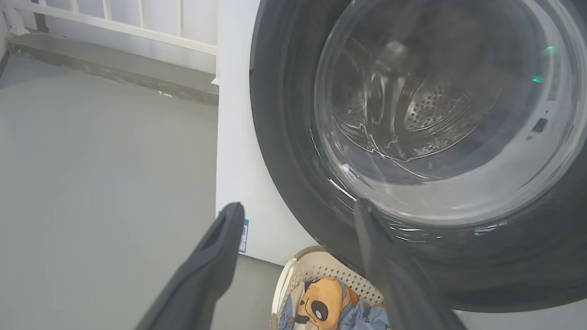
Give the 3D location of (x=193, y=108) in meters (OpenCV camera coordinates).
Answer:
(-0.433, -0.245, 1.234)

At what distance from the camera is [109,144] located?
0.94 meters

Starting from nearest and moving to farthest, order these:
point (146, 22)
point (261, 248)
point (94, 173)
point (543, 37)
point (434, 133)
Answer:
1. point (543, 37)
2. point (434, 133)
3. point (261, 248)
4. point (94, 173)
5. point (146, 22)

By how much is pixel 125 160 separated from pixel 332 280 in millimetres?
723

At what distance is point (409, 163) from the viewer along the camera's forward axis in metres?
0.48

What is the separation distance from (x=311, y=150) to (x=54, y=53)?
1478 millimetres

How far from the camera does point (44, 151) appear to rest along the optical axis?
0.85 m

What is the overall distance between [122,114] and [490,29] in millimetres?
1202

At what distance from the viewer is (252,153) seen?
0.49m

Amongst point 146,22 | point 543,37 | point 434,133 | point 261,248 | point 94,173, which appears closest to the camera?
point 543,37

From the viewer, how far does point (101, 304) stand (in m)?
0.53

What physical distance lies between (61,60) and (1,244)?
1.05m

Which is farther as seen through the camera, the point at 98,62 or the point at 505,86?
the point at 98,62

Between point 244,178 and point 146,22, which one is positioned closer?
point 244,178

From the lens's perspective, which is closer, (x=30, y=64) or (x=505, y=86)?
(x=505, y=86)

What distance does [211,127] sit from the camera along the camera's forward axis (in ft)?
3.71

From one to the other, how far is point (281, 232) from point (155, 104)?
930 millimetres

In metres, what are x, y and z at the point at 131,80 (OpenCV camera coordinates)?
(-0.726, -0.382, 1.279)

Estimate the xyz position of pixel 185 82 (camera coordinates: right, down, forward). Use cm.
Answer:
(-48.4, -37.1, 127.2)

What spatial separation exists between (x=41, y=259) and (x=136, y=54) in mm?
1108

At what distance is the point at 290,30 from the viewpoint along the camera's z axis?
35.5 centimetres

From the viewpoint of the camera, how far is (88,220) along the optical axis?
68.1cm

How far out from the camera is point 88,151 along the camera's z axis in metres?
0.89
